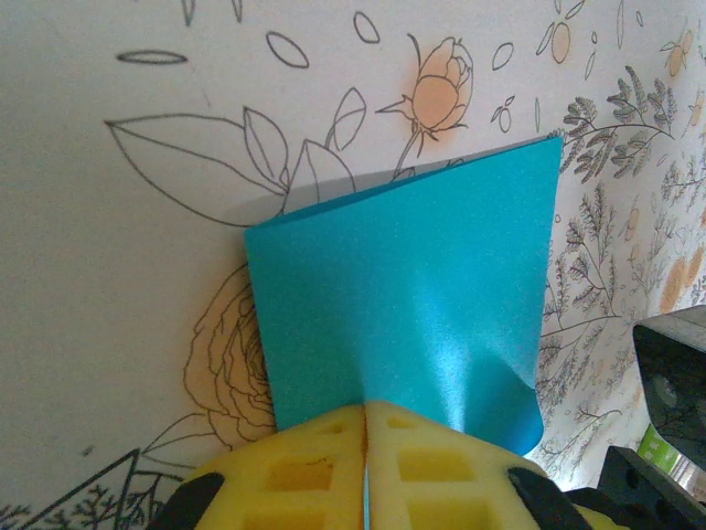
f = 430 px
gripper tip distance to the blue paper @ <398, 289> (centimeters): 3
